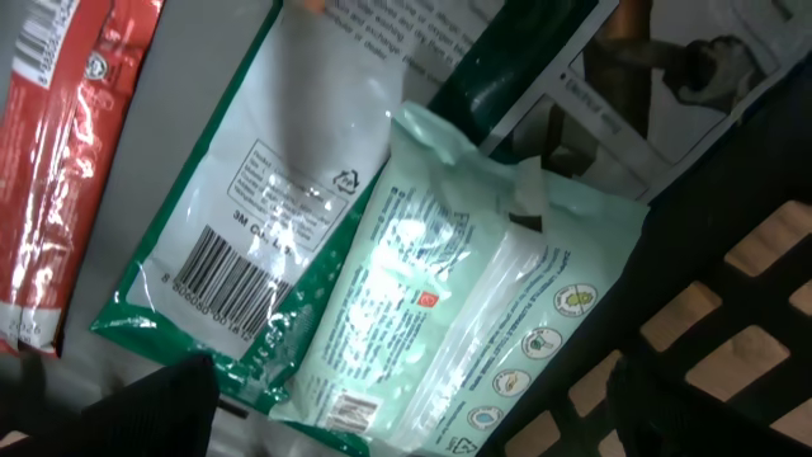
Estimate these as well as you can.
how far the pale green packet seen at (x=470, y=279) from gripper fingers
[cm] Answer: 3.5 centimeters
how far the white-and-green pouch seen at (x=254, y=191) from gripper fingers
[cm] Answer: 7.7 centimeters
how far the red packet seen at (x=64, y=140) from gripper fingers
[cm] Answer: 12.8 centimeters
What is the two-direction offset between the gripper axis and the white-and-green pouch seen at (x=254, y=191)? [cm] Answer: left: 4.9 centimeters, up: 2.5 centimeters
